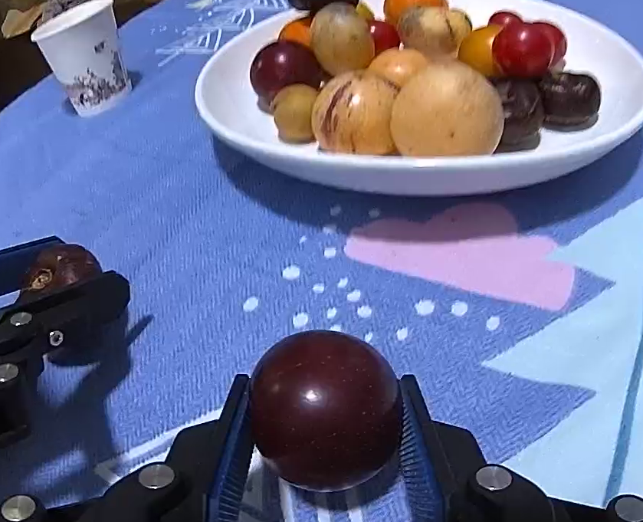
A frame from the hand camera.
* **pixel x=171, y=36 vs pixel x=368, y=246 nearer:** Pixel x=368, y=246
* **pixel x=212, y=156 depth:** 0.258 meters
* **camera range to pixel x=223, y=30:** 0.428 meters
* **est. distance pixel x=470, y=151 to pixel x=212, y=156:** 0.148 meters
* **depth to pixel x=470, y=151:** 0.171 meters
